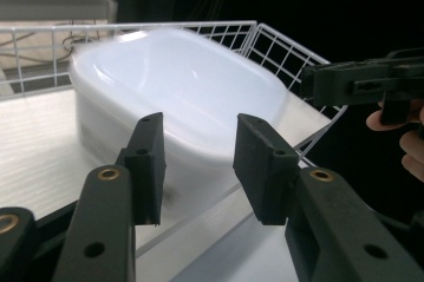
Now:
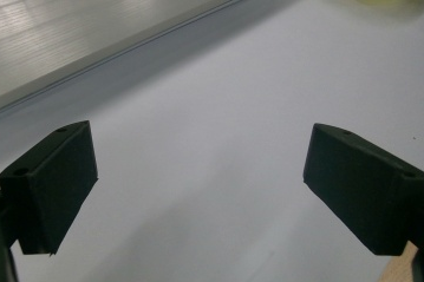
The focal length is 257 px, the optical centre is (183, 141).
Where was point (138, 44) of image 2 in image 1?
out of view
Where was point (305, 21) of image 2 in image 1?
[269, 267]
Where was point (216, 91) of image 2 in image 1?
out of view
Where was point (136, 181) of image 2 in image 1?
out of view
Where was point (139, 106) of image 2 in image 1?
out of view
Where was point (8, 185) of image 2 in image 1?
on the gripper
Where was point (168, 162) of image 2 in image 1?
out of view
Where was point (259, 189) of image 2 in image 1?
out of view
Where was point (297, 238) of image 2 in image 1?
out of view
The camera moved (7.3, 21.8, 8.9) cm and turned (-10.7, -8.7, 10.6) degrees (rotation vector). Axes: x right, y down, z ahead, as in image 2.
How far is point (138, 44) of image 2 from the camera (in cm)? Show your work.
Match in image 1: out of view, so can't triangulate
Depth: about 23.9 cm
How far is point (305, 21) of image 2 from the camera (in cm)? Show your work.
Match in image 1: (269, 267)
Lens distortion: small
With the camera's turn undone = (269, 267) rotated by (10.7, 8.7, -10.6) degrees = (325, 197)
Disparity in y = 197 - 21 = 176 px
Pixels from centre = 197 - 141 = 56 px
Depth = (focal length * move down - pixels from centre * move ahead) / disparity = (257 * 21.8 - 56 * 8.9) / 176 = (5602.6 - 498.4) / 176 = 5104.2 / 176 = 29.0 cm
